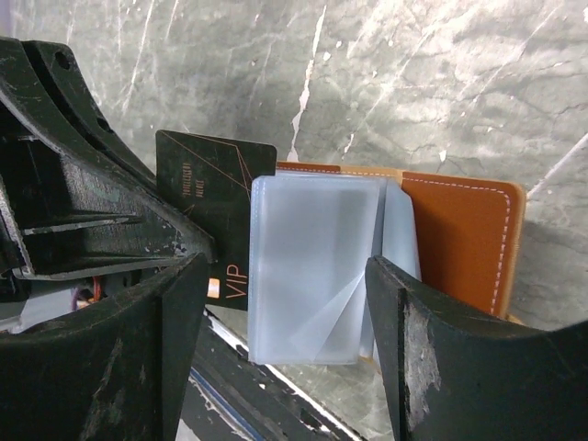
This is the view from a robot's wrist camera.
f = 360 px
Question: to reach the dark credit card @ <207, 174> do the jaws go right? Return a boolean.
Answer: False

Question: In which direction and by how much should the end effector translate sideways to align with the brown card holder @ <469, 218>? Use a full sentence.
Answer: Relative to the jaws, the side-to-side position of the brown card holder @ <469, 218> is 6.3cm right.

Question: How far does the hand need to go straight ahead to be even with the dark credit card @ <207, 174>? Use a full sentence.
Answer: For the fingertips to be even with the dark credit card @ <207, 174>, the arm must advance 3.2cm.

